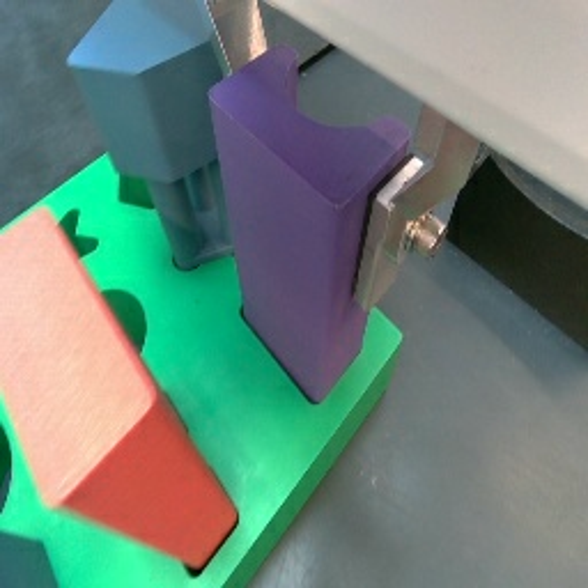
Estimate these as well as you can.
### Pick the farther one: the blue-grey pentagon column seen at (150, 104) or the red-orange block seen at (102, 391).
The blue-grey pentagon column

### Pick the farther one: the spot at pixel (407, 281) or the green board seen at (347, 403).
The spot at pixel (407, 281)

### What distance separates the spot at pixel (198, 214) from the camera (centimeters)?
Roughly 21.2 centimeters

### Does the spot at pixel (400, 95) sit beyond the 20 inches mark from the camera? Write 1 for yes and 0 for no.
0

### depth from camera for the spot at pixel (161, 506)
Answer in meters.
Roughly 0.098 meters

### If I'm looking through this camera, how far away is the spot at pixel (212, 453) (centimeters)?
Roughly 17.1 centimeters

